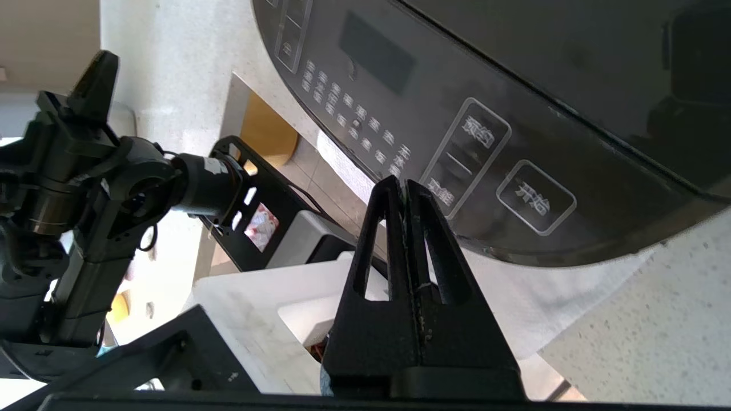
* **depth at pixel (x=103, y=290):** 49 centimetres
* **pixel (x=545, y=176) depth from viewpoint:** 12 centimetres
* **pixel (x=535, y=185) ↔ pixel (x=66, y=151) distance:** 43 centimetres
